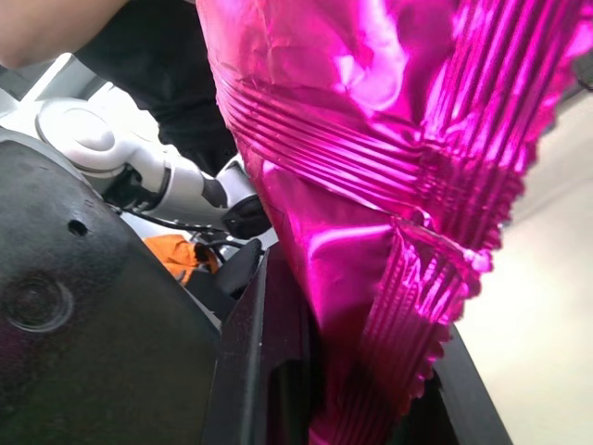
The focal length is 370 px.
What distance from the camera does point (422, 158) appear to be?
54 millimetres

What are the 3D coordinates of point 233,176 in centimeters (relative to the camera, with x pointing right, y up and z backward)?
(-6.4, 4.8, -39.0)

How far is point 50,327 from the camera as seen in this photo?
165mm

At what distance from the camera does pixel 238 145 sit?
0.079m

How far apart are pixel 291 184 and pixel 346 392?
37 millimetres

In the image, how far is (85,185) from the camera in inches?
8.86

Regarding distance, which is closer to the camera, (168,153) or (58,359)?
(58,359)

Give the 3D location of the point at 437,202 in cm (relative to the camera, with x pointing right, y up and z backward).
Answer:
(2.2, 0.3, -5.4)

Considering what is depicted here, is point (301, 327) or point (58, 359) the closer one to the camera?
point (301, 327)

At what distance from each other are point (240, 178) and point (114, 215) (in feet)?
0.584

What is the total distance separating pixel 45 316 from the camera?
0.166 m

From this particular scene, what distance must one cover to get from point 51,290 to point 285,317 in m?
0.160

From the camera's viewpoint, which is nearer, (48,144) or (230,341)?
(230,341)

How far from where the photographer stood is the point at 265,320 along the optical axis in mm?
61

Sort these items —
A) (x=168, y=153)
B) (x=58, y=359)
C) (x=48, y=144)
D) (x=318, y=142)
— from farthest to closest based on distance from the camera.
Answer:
(x=168, y=153) > (x=48, y=144) > (x=58, y=359) > (x=318, y=142)

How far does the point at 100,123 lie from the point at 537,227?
0.360 meters

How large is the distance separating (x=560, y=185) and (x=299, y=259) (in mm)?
331

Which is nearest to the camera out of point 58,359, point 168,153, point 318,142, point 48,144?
point 318,142

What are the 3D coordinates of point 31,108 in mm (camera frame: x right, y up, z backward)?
(-187, 81, -258)

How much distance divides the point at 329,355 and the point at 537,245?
0.290 m

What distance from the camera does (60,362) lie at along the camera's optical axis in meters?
0.162

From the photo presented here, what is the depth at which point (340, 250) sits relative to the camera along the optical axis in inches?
2.39

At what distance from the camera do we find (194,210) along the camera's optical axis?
14.23 inches
